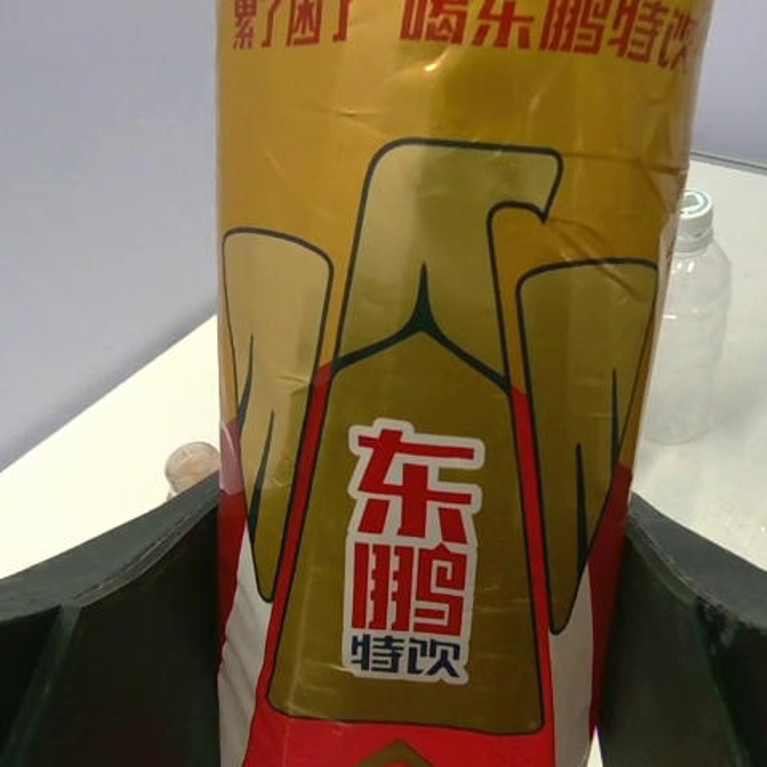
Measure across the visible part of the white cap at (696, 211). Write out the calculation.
True size ≈ 3.4 cm
Opposite edges: (692, 249), (699, 191)
Size in pixels = sqrt((699 - 692)^2 + (249 - 191)^2) = 58 px
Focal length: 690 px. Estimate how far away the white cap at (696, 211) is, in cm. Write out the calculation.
Distance from the camera = focal length * true size / size in pixels = 690 * 3.4 / 58 = 40.4 cm
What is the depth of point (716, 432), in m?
0.550
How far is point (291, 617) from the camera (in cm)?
9.0
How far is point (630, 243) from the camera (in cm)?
8.2
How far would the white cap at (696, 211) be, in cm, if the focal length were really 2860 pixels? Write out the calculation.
Distance from the camera = focal length * true size / size in pixels = 2860 * 3.4 / 58 = 167.7 cm
